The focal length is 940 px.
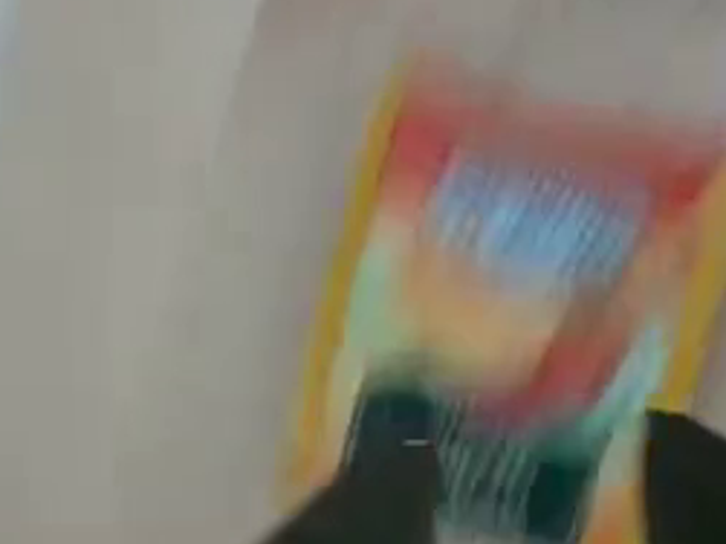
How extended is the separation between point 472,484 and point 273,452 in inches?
1.42

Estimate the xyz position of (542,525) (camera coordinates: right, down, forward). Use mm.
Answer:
(30, 42, 154)

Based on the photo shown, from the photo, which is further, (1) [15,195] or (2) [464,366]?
(1) [15,195]

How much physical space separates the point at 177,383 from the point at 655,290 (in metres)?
0.085

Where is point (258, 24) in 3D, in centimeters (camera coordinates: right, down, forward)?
(-1.7, -4.2, 16.2)

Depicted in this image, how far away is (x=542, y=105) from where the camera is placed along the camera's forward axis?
15.1 cm

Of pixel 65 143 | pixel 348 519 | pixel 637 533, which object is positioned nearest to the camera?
pixel 348 519

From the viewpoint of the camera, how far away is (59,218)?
0.573 ft

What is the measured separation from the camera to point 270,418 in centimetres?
16.7

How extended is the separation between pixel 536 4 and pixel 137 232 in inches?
3.15

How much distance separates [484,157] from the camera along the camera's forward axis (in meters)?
0.145

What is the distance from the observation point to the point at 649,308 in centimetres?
14.4

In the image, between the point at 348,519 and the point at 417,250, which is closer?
the point at 348,519

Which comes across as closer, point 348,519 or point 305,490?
point 348,519

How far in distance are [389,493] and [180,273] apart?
0.096 meters

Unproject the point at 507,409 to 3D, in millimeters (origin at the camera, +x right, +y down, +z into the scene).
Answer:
(24, 22, 152)

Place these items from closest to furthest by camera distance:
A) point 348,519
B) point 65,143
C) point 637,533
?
point 348,519, point 637,533, point 65,143

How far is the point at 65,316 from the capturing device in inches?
6.95

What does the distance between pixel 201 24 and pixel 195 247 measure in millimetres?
39

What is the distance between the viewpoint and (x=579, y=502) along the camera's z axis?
5.98 inches

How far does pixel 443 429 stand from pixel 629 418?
3.0 centimetres

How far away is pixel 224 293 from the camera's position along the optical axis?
6.62 inches

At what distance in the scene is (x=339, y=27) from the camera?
0.159 meters
